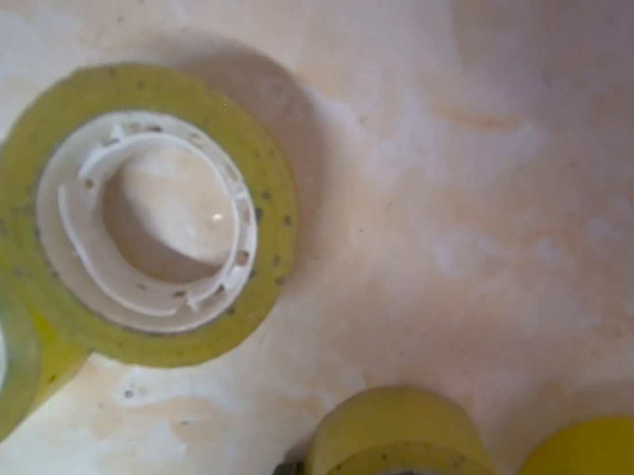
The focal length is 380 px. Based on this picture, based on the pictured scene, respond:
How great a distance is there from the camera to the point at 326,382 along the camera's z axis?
90 millimetres

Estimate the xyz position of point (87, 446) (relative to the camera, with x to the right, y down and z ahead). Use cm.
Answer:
(-5.7, 4.9, 9.2)

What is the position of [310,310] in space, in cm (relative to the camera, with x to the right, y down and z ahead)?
(-0.1, 1.6, 8.7)

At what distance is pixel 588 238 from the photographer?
85mm

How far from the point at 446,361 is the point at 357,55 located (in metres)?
0.066

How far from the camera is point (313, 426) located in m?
0.092

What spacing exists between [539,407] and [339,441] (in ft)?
0.173

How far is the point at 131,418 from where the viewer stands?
9.1 cm

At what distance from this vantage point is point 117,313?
0.069m

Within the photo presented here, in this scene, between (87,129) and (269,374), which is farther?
(269,374)

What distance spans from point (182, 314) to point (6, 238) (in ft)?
0.100

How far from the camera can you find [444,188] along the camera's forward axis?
8.3cm

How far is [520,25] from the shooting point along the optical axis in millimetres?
79

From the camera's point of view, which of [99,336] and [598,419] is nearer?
[99,336]

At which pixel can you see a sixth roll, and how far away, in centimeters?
(397, 429), 7.8 centimeters

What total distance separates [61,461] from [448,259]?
10.5 cm

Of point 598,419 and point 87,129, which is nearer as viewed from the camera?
point 87,129

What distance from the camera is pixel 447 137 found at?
82mm
